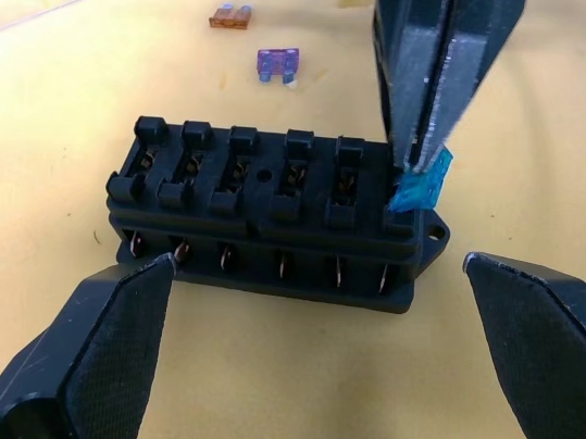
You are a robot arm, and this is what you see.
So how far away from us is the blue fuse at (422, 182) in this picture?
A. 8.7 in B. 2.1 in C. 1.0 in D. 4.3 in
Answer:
D
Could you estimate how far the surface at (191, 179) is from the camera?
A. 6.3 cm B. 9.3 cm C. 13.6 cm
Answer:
C
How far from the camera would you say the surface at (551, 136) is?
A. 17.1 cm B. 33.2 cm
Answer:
A
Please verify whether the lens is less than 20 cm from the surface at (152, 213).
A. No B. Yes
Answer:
B
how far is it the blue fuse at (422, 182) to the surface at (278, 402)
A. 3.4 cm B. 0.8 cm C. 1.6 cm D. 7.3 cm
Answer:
D
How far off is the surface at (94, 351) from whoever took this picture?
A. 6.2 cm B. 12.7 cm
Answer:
A
